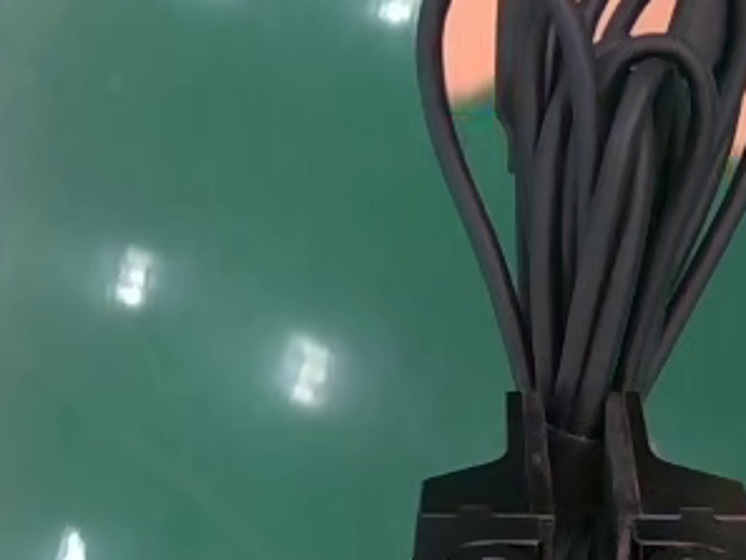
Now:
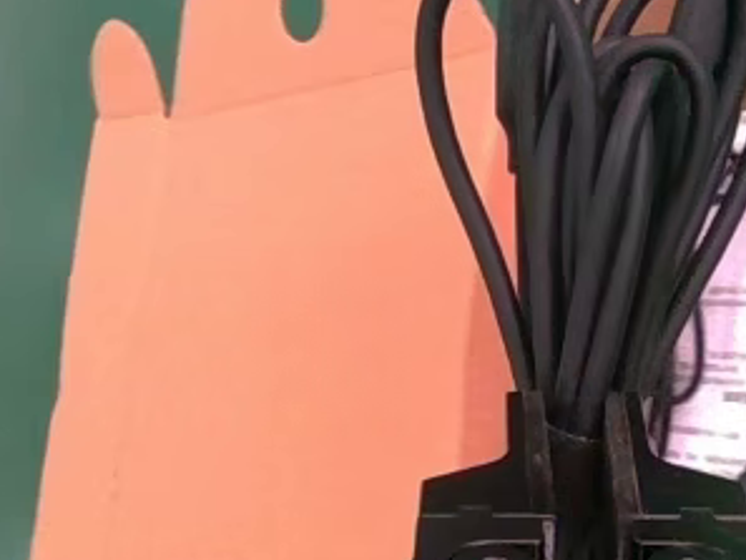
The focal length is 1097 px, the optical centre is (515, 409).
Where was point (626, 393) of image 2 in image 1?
on the gripper
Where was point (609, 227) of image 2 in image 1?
moved
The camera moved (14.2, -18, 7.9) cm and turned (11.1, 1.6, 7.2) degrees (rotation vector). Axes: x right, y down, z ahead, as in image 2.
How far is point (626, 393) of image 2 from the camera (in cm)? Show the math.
In image 1: it moves with the camera, so can't triangulate
Depth by eye ≈ 16.3 cm
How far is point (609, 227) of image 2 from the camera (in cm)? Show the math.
In image 1: it moved, so can't triangulate
Depth by eye ≈ 15.7 cm
